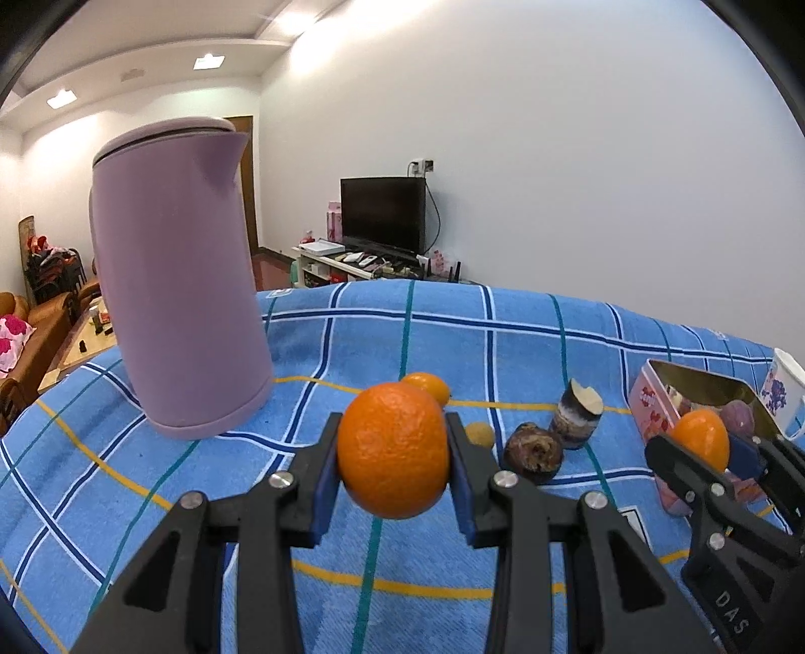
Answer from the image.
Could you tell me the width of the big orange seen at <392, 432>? 0.035 m.
